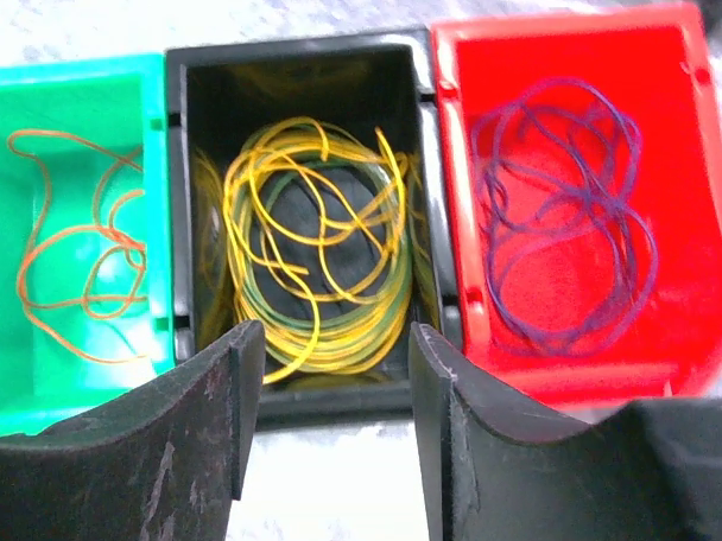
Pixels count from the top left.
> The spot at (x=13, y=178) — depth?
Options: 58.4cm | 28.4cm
28.4cm
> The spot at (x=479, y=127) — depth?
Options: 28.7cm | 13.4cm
28.7cm
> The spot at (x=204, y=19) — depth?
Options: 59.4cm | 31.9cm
31.9cm
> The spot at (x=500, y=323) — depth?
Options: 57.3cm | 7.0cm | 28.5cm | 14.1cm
28.5cm
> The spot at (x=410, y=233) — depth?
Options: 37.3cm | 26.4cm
26.4cm
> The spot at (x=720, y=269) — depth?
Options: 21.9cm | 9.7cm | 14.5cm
21.9cm
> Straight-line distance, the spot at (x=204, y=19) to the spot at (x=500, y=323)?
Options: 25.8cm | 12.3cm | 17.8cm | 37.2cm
25.8cm
